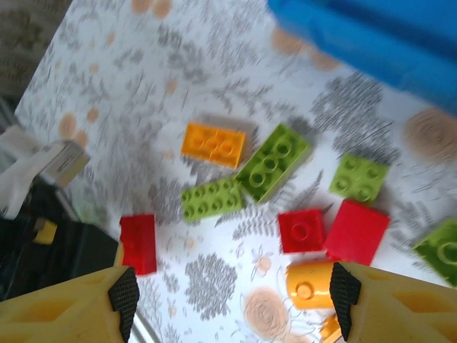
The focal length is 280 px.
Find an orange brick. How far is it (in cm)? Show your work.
Location: (214, 143)
Endpoints: (210, 162), (217, 127)
Span in pixels = sqrt((217 - 210)^2 + (162 - 127)^2) = 36 px
True span: about 3.3 cm
Depth = focal length * true span / span in pixels = 280 * 3.3 / 36 = 25.7 cm
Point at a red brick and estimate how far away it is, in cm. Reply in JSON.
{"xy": [301, 230], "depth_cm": 21.2}
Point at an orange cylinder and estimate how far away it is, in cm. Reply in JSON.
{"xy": [310, 284], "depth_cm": 19.8}
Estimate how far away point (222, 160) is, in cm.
25.3
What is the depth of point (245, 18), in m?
0.280
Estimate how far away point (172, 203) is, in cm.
29.8
